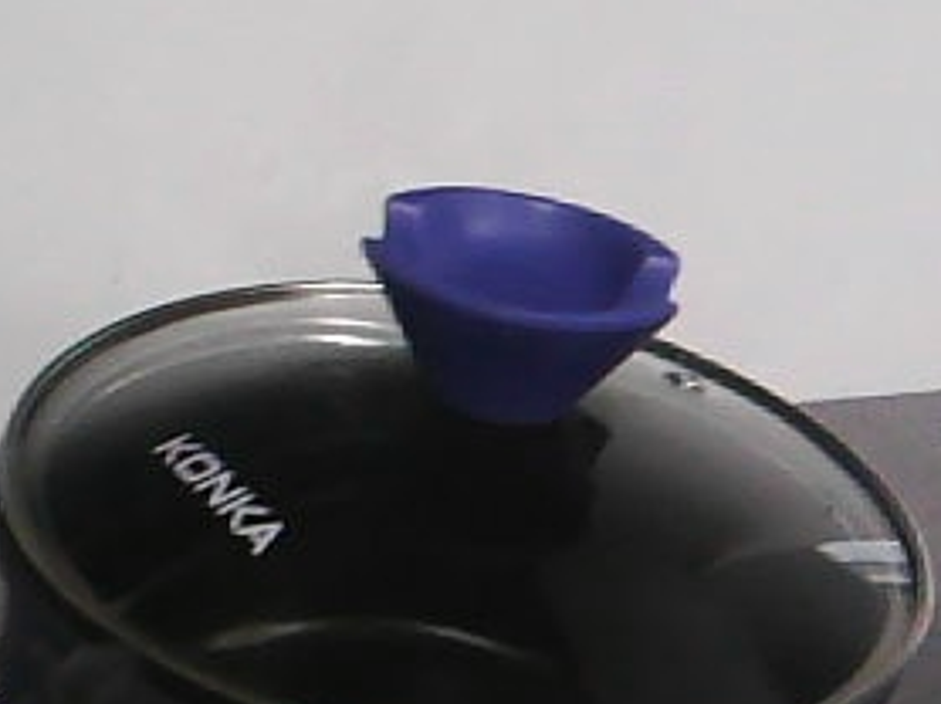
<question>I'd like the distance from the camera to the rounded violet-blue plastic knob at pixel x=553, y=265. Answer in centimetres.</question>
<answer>30.9</answer>
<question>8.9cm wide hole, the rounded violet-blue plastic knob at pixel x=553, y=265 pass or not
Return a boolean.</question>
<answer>true</answer>
